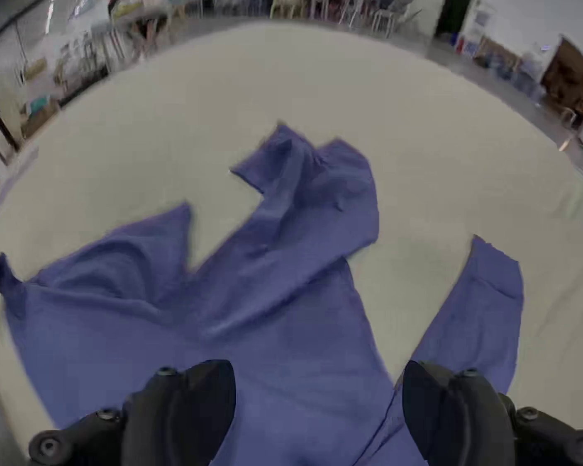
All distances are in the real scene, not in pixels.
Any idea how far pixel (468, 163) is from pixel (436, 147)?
around 3.0 in

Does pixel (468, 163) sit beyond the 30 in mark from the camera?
no

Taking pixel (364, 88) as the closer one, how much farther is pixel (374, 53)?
around 5.9 in

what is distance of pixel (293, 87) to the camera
around 17.9 in

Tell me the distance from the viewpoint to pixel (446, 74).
around 23.0 in

